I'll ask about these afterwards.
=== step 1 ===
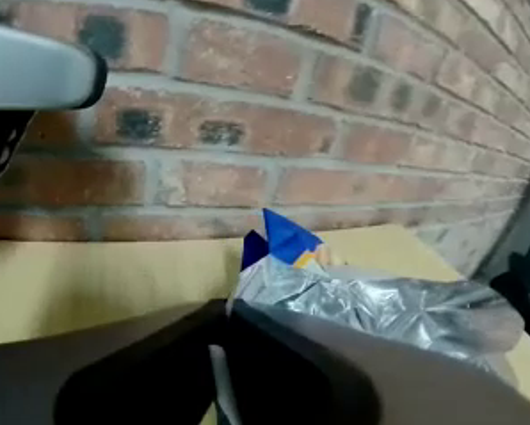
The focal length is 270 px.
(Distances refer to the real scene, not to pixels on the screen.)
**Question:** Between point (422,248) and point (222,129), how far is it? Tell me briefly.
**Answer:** Close to 33.1 cm.

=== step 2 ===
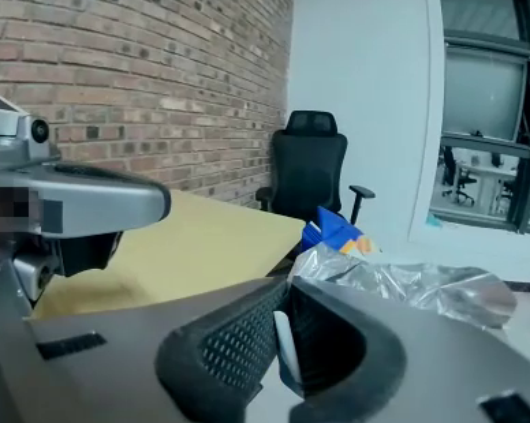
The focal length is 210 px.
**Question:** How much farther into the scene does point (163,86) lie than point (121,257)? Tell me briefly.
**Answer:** Close to 30.6 cm.

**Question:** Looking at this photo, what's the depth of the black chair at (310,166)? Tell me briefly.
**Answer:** 133.4 cm.

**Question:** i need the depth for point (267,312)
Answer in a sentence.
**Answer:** It's about 9.6 cm away.

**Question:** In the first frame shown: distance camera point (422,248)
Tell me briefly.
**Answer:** About 37.3 cm.

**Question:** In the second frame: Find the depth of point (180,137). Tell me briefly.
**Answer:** Estimated at 82.1 cm.

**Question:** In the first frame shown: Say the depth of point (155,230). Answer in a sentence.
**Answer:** Point (155,230) sits about 25.5 cm away.

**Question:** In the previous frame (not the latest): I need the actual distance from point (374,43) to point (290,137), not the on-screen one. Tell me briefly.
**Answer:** 13.0 cm or so.

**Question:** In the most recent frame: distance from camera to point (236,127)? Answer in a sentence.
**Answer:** The depth is 109.1 cm.

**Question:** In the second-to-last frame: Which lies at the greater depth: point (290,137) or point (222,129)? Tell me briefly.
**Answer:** point (290,137)

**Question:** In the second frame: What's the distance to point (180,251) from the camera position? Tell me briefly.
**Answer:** 40.6 cm.

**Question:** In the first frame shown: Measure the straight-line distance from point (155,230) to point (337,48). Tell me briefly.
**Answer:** 24.8 cm

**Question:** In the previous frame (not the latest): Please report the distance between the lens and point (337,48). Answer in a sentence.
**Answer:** I'd estimate 21.7 cm.

